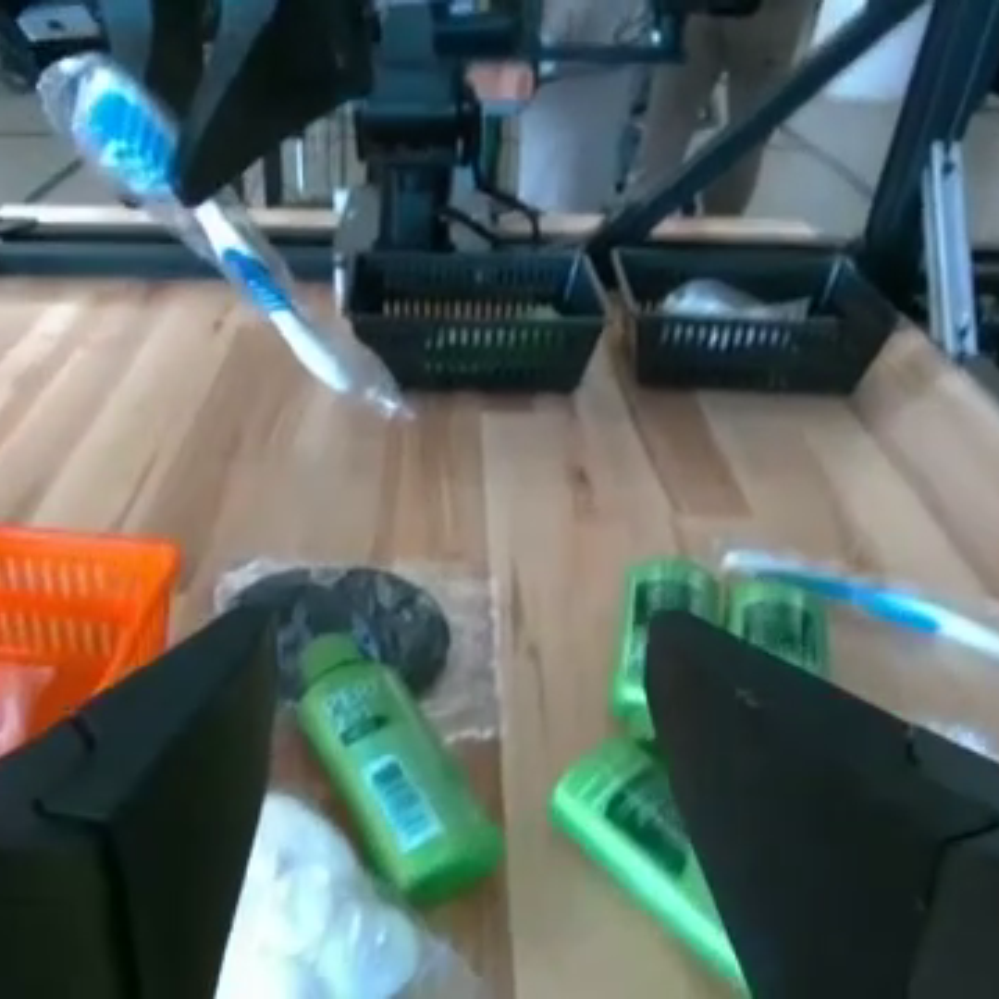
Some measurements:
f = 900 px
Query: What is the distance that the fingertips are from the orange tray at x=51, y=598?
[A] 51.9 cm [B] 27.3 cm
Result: [B]
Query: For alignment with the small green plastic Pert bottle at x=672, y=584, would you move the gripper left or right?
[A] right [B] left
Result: [A]
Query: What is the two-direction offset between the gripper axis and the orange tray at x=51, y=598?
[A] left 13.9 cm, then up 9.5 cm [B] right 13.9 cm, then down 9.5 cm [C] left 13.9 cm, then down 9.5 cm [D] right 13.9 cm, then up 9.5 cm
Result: [C]
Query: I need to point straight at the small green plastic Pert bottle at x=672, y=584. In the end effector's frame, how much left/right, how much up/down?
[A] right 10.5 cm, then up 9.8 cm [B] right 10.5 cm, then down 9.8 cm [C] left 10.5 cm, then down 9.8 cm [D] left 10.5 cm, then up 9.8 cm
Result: [B]
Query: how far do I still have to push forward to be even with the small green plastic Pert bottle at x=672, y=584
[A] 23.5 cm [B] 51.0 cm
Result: [A]
